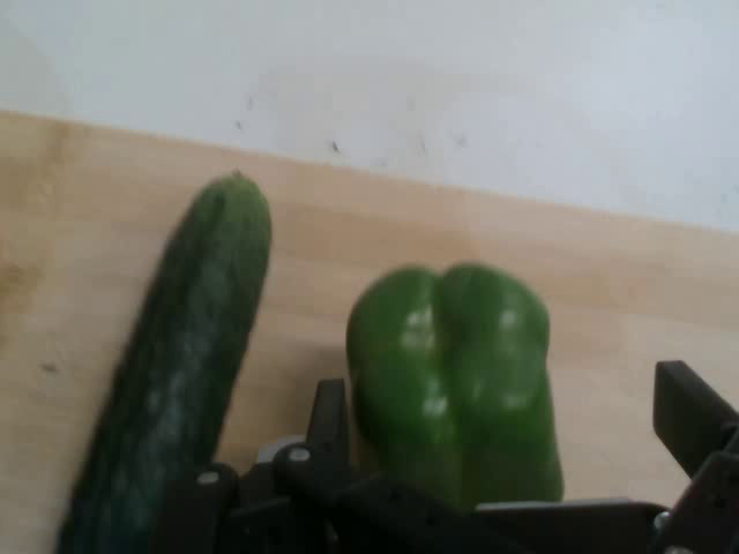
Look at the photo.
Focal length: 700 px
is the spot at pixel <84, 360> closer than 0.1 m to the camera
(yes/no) No
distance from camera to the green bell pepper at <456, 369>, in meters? About 0.187 m
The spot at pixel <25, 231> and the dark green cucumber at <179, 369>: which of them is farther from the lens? The spot at pixel <25, 231>
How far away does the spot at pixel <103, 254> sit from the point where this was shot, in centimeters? About 27.6 cm
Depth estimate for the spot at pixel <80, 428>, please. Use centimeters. About 24.7 cm
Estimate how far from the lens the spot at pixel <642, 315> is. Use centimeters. About 28.1 cm
